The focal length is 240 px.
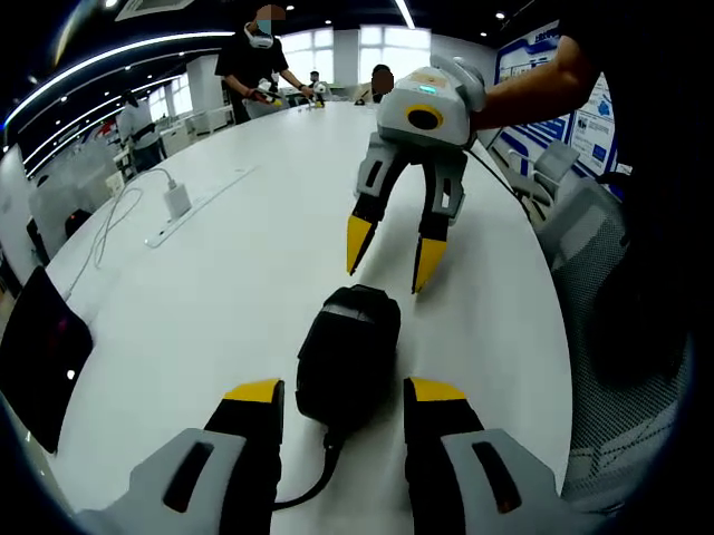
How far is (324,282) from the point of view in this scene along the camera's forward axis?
246 mm

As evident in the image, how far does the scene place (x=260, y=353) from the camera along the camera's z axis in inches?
7.43

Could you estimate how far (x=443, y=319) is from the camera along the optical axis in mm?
217

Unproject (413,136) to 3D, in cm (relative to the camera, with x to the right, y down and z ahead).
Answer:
(5.1, -11.1, 16.5)

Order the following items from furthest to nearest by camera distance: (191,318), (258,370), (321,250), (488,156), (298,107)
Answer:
1. (298,107)
2. (488,156)
3. (321,250)
4. (191,318)
5. (258,370)

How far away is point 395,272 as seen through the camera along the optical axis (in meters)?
0.26

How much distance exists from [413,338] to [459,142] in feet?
0.56

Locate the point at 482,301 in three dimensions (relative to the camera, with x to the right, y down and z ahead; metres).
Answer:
(0.145, 0.032, 0.231)

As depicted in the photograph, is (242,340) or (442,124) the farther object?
(242,340)

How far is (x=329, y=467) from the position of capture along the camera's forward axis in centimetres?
11.8

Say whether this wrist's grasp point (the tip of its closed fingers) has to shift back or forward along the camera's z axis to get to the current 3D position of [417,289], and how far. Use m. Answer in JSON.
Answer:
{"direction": "forward", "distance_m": 0.084}

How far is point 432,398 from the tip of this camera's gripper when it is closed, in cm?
4.4

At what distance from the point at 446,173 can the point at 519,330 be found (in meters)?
0.18

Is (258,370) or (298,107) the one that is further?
(298,107)

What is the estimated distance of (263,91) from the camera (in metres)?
1.07

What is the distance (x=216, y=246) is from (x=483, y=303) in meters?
0.34

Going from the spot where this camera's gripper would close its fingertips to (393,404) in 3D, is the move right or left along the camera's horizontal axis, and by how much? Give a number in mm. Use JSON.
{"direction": "right", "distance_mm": 30}

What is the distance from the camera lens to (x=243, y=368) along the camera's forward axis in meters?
0.18

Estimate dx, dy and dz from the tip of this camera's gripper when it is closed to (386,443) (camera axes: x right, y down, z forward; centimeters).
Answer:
(2.3, 7.0, 2.6)

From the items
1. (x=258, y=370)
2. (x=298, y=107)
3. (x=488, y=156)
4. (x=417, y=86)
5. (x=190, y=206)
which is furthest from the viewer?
(x=298, y=107)

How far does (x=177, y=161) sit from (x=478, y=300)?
1.00 m

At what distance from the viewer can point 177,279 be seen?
0.24m

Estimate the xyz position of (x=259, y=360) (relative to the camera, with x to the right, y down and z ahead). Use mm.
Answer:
(-80, 77, 184)

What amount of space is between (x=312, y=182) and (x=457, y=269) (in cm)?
29.8

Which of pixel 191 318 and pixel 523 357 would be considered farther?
pixel 191 318

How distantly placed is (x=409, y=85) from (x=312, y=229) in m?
0.22

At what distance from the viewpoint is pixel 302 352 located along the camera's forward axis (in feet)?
0.34
